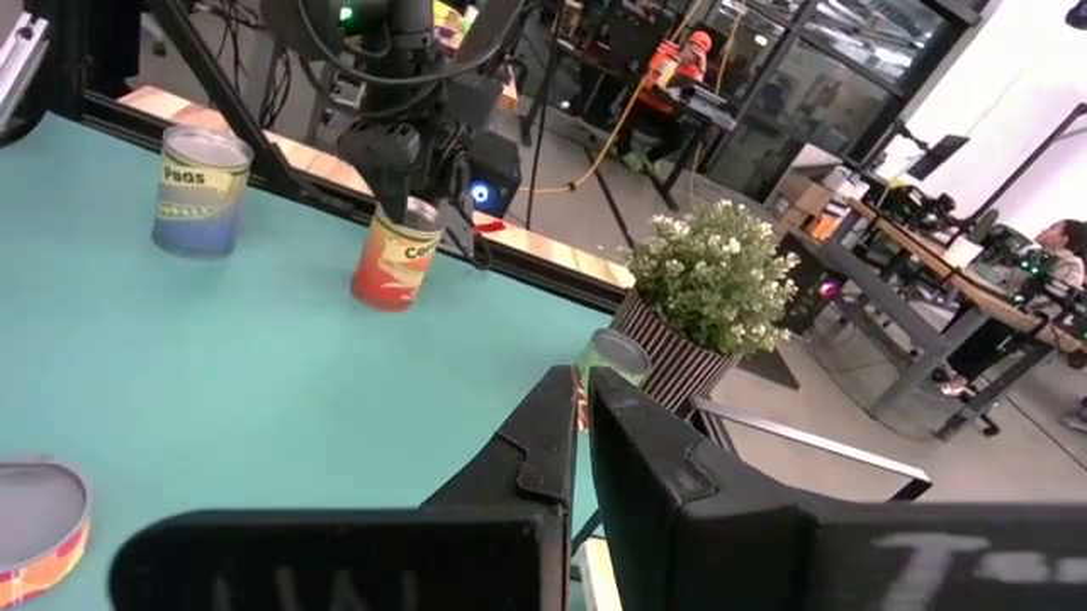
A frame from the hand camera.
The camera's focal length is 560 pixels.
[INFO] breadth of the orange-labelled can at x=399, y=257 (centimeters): 6.4
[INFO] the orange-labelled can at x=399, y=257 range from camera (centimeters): 52.2
